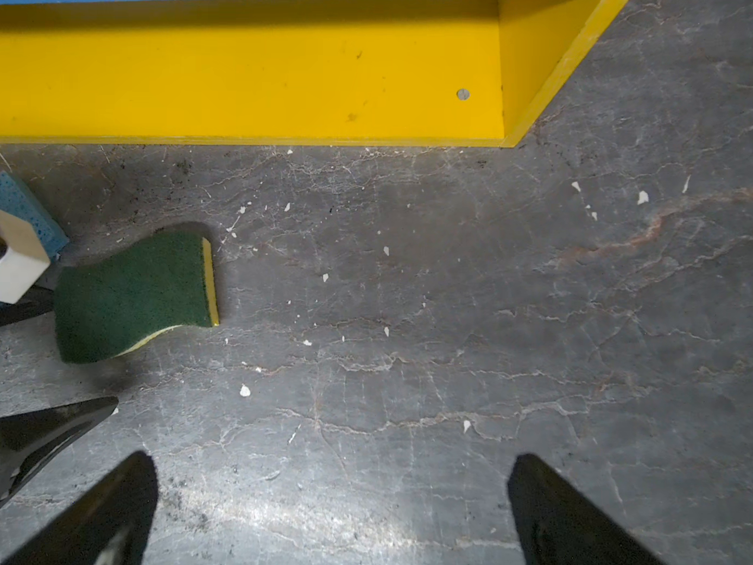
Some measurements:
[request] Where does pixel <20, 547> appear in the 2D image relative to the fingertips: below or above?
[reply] below
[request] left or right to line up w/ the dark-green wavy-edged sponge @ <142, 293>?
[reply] left
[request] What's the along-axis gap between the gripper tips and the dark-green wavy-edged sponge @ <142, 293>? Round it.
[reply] roughly 0.16m
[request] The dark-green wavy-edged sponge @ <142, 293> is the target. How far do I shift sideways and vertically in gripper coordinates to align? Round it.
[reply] 0.14m left / 0.05m down
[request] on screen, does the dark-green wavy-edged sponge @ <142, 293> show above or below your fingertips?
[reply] above
